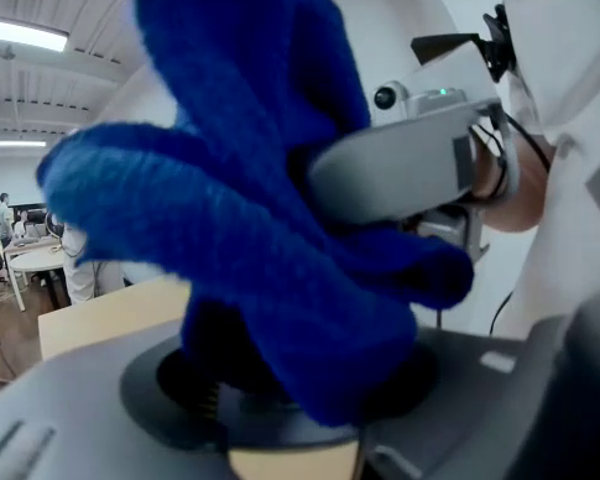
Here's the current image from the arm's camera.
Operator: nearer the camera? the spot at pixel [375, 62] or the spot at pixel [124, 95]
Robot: the spot at pixel [375, 62]
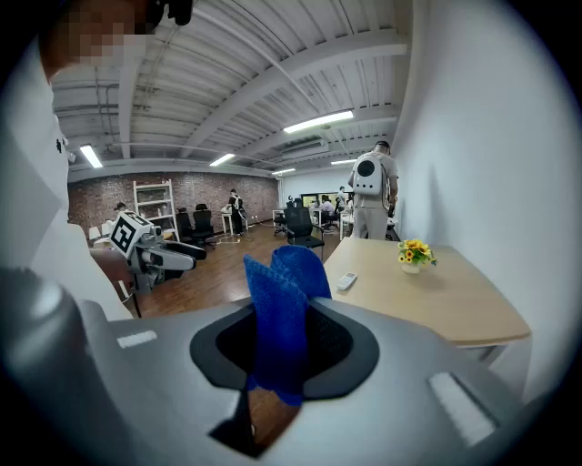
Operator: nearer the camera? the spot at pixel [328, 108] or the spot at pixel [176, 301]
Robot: the spot at pixel [176, 301]
